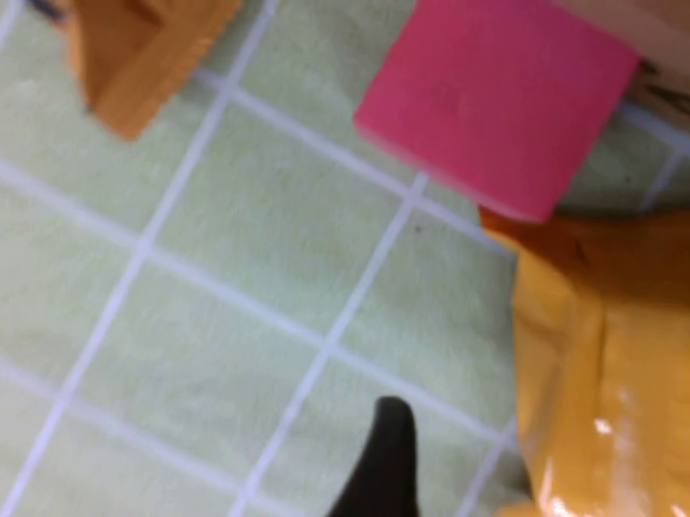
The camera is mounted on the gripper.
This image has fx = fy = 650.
Depth to the surface at (x=337, y=280), please.
16.0 cm

What's the camera's distance to the packet near (x=604, y=377)?
13.0 cm

Point to the pink block, then give the depth in cm.
(x=502, y=97), 11.5 cm

How far away does the surface at (x=190, y=159) sit from the point where this was shot?
15.5 cm

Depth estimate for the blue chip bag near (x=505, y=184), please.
There isn't a blue chip bag in this view.

